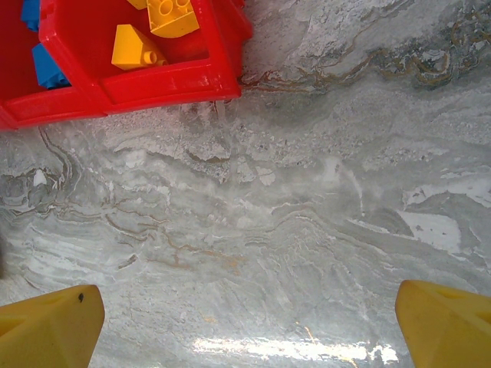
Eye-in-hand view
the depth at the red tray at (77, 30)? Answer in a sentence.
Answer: The red tray is at a depth of 20.8 cm.
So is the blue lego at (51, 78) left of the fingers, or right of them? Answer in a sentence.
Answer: Relative to the gripper, the blue lego at (51, 78) is on the left.
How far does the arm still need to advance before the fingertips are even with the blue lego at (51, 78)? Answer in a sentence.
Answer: Projected onto the approach axis, the distance from the fingertips to the blue lego at (51, 78) comes to 21.4 cm.
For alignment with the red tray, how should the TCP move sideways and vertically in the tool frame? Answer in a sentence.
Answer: The planar move that aligns the end effector with the red tray is 11.9 cm left and 8.1 cm up.
